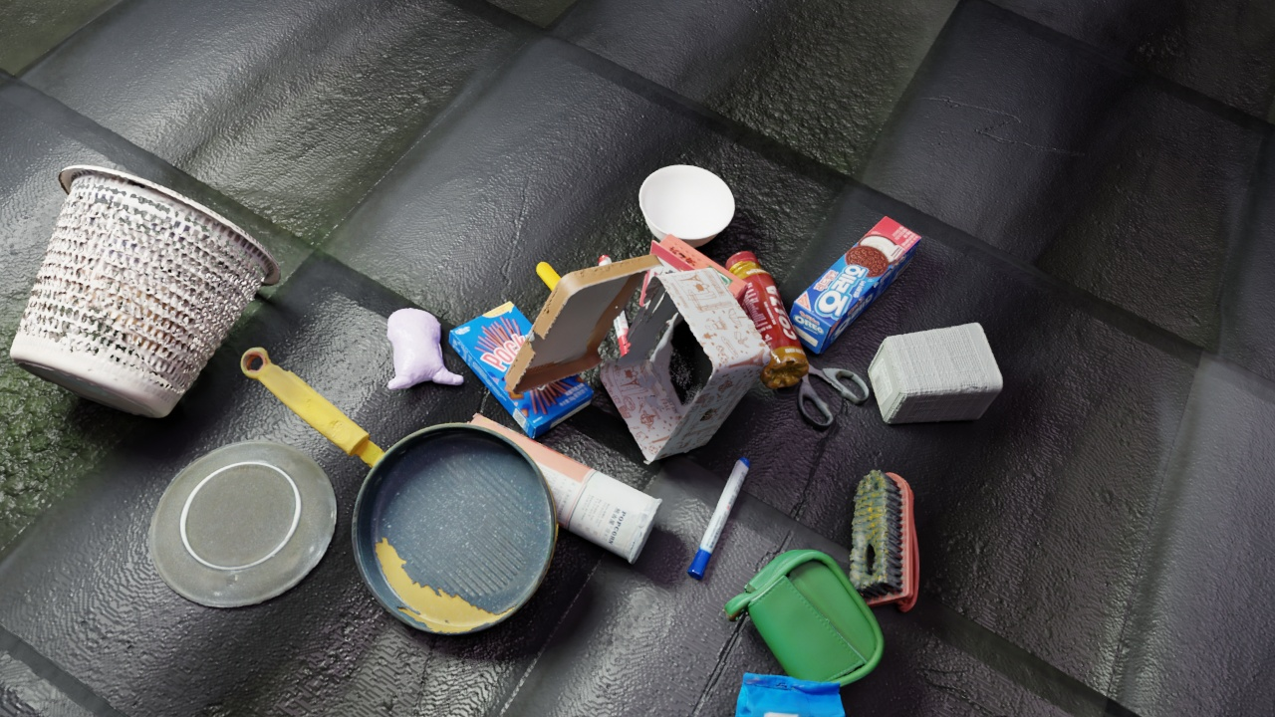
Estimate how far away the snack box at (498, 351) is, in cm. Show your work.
Edges: (477, 316), (566, 419)
True size ≈ 15.2 cm
Size in the image = sqrt((566 - 477)^2 + (419 - 316)^2) = 136 px
Focal length ≈ 910 px
Distance = focal length * true size / size in the image = 910 * 15.2 / 136 = 101.7 cm
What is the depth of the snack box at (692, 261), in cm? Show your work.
Edges: (652, 241), (745, 291)
True size ≈ 12.1 cm
Size in the image = sqrt((745 - 652)^2 + (291 - 241)^2) = 106 px
Distance = focal length * true size / size in the image = 910 * 12.1 / 106 = 103.9 cm
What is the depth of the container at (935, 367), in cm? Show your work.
Edges: (868, 376), (1002, 376)
True size ≈ 15.4 cm
Size in the image = 1002 - 868 = 134 px
Distance = focal length * true size / size in the image = 910 * 15.4 / 134 = 104.6 cm
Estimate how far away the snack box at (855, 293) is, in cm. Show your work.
Edges: (798, 336), (907, 228)
True size ≈ 18.8 cm
Size in the image = sqrt((907 - 798)^2 + (336 - 228)^2) = 153 px
Distance = focal length * true size / size in the image = 910 * 18.8 / 153 = 111.8 cm
